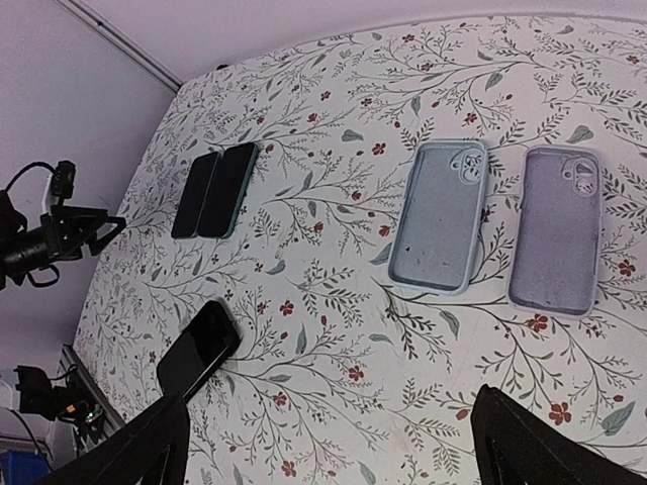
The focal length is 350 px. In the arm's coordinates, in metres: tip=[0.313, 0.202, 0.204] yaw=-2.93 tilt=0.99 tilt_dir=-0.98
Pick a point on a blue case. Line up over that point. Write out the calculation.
Blue case: pixel (441, 230)
Spot straight below the gripper: (449, 395)
Offset right in the image ≈ 0.012 m (measured in the arm's xy plane; from this camera angle, the point appears left of the landing spot)
Offset up in the image ≈ 0.142 m
Image right, in the arm's axes = (cos(yaw), sin(yaw)) = (cos(-2.93), sin(-2.93)) = (-0.978, -0.210)
Image up, in the arm's axes = (-sin(yaw), cos(yaw)) = (0.210, -0.978)
Move = offset right * image right + offset up * image up = 0.012 * (-0.978, -0.210) + 0.142 * (0.210, -0.978) = (0.018, -0.141) m
New position = tip + move = (0.313, 0.202) + (0.018, -0.141) = (0.331, 0.061) m
Length of the move = sqrt(0.018^2 + (-0.141)^2) = 0.142 m
Already lined up (within 0.02 m)? 0.142 >= 0.02, so no
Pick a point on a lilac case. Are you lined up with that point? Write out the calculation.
Lilac case: pixel (554, 243)
Spot straight below the gripper: (449, 395)
Offset right in the image ≈ 0.108 m
Offset up in the image ≈ 0.106 m
Image right, in the arm's axes = (cos(yaw), sin(yaw)) = (cos(-2.93), sin(-2.93)) = (-0.978, -0.210)
Image up, in the arm's axes = (-sin(yaw), cos(yaw)) = (0.210, -0.978)
Move = offset right * image right + offset up * image up = 0.108 * (-0.978, -0.210) + 0.106 * (0.210, -0.978) = (-0.083, -0.126) m
New position = tip + move = (0.313, 0.202) + (-0.083, -0.126) = (0.230, 0.076) m
Length of the move = sqrt((-0.083)^2 + (-0.126)^2) = 0.151 m
Lined up (within 0.02 m)? 0.151 >= 0.02, so no
